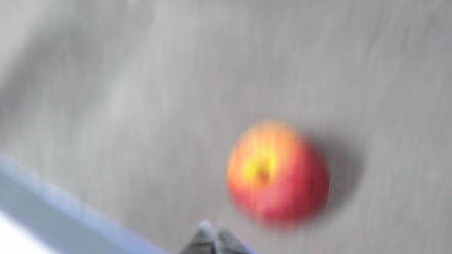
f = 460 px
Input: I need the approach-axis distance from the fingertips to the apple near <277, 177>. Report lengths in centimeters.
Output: 16.9 cm.
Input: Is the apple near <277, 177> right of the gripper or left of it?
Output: Going by the photo, right.
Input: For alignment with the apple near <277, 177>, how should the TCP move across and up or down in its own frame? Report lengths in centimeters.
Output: It's 4.4 cm to the right and 5.8 cm down.
